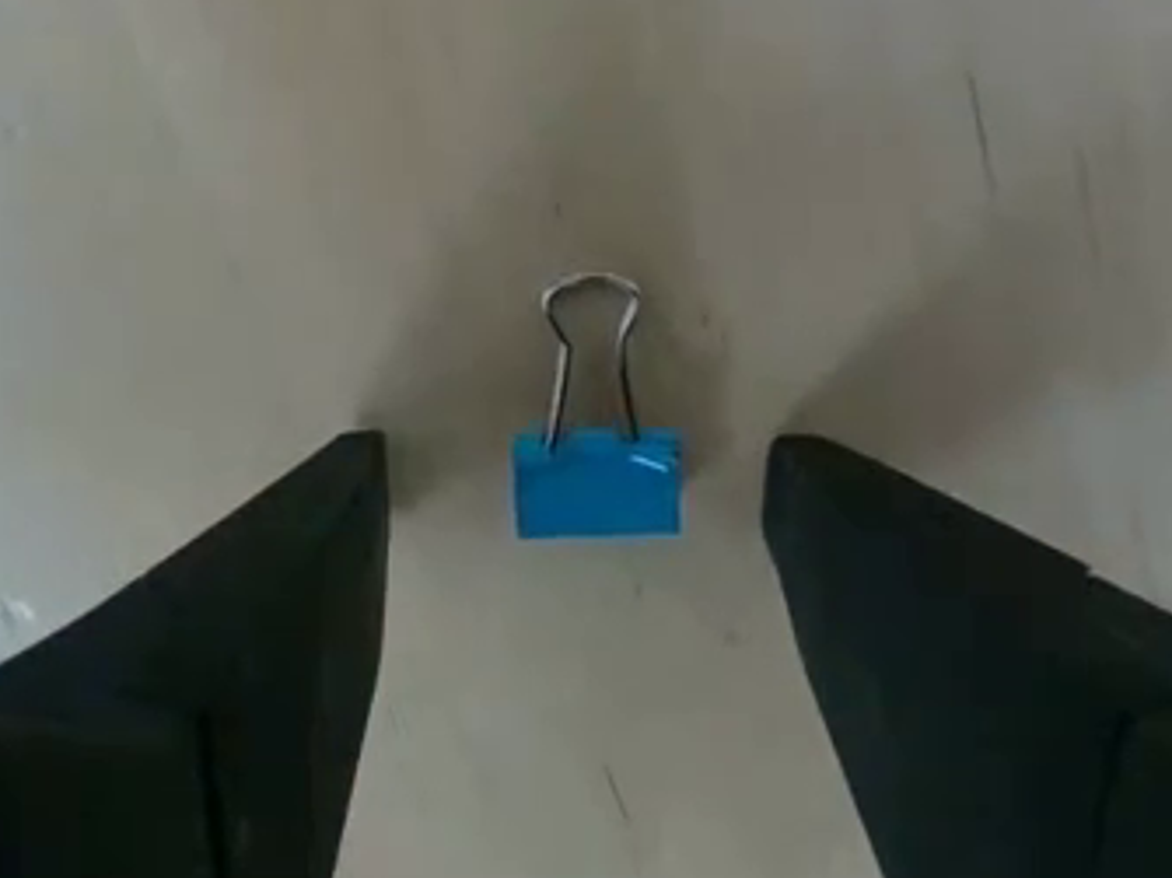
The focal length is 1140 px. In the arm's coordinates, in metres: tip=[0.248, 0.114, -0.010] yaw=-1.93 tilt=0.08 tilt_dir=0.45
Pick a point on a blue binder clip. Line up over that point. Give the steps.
Blue binder clip: pixel (599, 477)
Going straight down, the gripper lands at: (586, 482)
Gap right in the image ≈ 0.001 m
Gap up in the image ≈ 0.001 m
Image right, in the arm's axes = (cos(yaw), sin(yaw)) = (cos(-1.93), sin(-1.93)) = (-0.352, -0.936)
Image up, in the arm's axes = (-sin(yaw), cos(yaw)) = (0.936, -0.352)
Move = gap right * image right + gap up * image up = 0.001 * (-0.352, -0.936) + 0.001 * (0.936, -0.352) = (0.001, -0.001) m
New position = tip + move = (0.248, 0.114) + (0.001, -0.001) = (0.249, 0.113) m
Length of the move = sqrt(0.001^2 + (-0.001)^2) = 0.001 m
Lined up before the move (within 0.02 m)? 0.001 < 0.02, so yes
